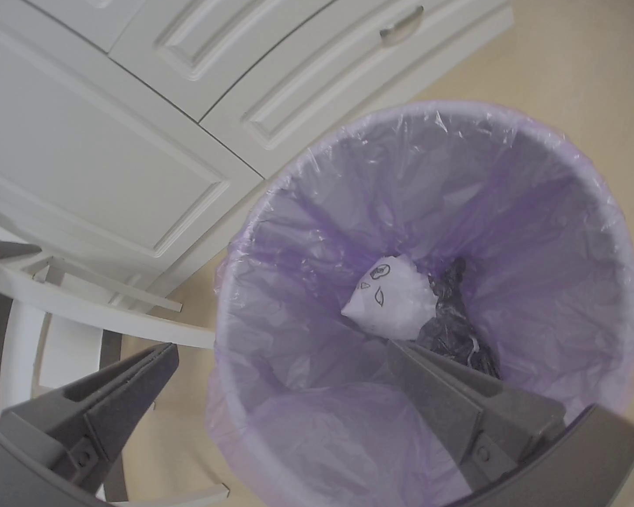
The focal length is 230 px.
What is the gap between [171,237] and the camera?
47.4 cm

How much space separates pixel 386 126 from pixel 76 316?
326 mm

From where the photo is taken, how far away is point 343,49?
29.7 cm

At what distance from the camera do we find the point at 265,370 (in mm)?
143

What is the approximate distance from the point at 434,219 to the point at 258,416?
0.624ft

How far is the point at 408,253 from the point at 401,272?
0.021 metres

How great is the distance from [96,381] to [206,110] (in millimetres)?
387

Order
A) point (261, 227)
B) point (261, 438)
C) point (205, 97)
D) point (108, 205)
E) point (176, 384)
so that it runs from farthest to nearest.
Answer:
point (176, 384) → point (108, 205) → point (205, 97) → point (261, 227) → point (261, 438)

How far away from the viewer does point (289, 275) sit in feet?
0.638

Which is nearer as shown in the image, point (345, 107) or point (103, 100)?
point (103, 100)

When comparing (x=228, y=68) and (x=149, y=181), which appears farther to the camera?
(x=149, y=181)

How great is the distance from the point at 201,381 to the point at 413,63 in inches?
32.75

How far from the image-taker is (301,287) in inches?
7.99

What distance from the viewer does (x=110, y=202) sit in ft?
1.102

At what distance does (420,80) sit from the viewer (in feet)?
1.290

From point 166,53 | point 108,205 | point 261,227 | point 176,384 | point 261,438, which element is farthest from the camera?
point 176,384

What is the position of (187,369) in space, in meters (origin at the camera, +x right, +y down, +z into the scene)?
(-0.319, 0.308, 0.493)

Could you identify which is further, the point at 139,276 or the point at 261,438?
the point at 139,276

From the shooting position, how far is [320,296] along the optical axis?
221 mm

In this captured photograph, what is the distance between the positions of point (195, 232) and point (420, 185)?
492mm

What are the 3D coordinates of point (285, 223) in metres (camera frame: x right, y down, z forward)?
(-0.024, -0.024, 0.175)

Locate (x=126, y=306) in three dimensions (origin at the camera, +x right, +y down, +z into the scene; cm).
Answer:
(-63.6, 19.7, 60.1)

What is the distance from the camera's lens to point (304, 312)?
0.653 feet
